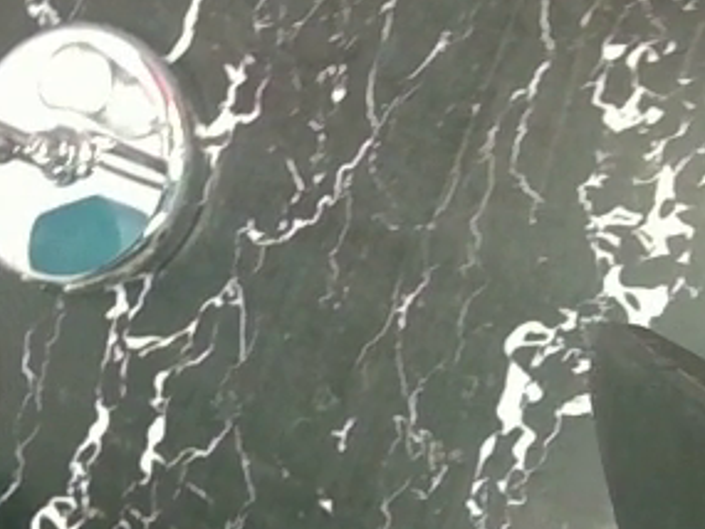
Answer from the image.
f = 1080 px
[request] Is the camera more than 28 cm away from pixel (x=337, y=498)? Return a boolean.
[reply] true
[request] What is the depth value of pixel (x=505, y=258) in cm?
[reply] Roughly 49.6 cm.
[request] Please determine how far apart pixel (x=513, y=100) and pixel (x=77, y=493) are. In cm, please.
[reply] Somewhere around 30.1 cm.
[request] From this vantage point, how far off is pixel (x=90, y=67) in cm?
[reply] Close to 54.5 cm.
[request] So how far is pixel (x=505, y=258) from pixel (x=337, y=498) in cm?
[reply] Looks like 13.9 cm.
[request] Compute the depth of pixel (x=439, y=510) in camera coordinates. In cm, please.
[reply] Approximately 50.1 cm.
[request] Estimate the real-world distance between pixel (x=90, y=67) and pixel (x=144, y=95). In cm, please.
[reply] They're about 3.5 cm apart.
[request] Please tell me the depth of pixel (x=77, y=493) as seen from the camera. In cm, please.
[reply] Around 56.5 cm.
